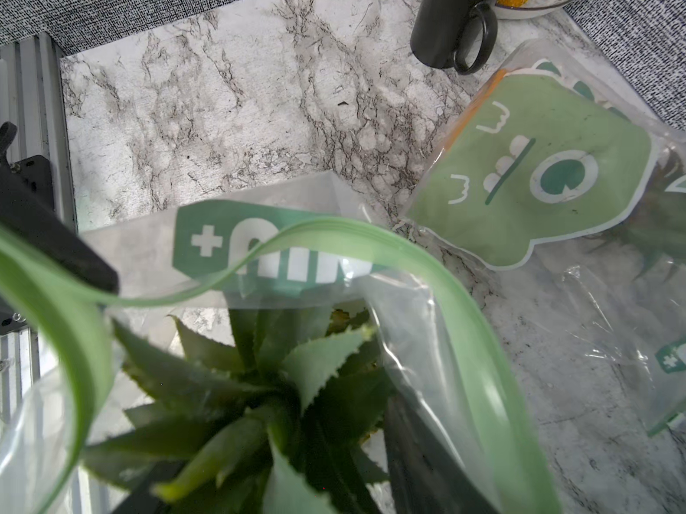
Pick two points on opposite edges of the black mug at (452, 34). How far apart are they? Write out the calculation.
True size ≈ 10.8 cm
Opposite edges: (411, 34), (496, 34)
Apparent size = 496 - 411 = 85 px
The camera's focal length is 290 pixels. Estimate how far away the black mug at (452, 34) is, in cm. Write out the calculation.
Distance from the camera = focal length × true size / apparent size = 290 × 10.8 / 85 = 36.8 cm
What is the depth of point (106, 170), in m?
0.37
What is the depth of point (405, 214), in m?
0.29
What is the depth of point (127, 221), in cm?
34.3
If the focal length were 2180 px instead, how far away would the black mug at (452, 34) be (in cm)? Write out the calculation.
Distance from the camera = focal length × true size / apparent size = 2180 × 10.8 / 85 = 277.0 cm
